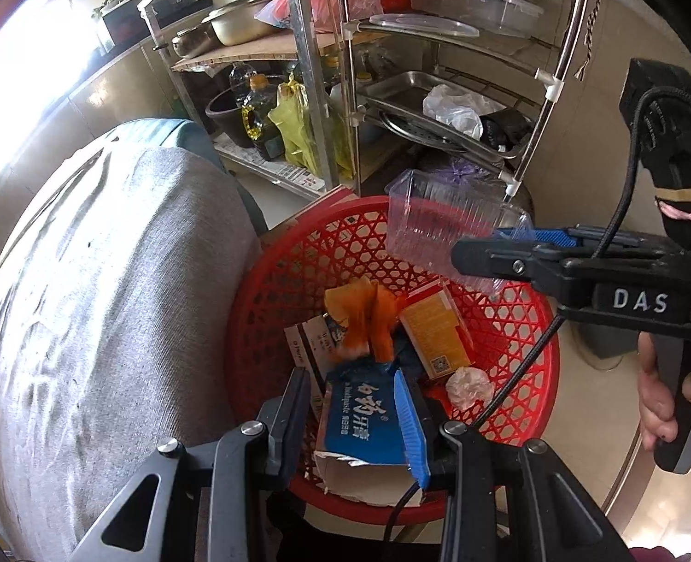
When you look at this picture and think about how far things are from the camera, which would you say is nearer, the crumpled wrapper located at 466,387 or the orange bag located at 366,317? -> The crumpled wrapper.
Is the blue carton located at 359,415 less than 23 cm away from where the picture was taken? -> Yes.
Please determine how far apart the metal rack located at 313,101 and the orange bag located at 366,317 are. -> 41.6 cm.
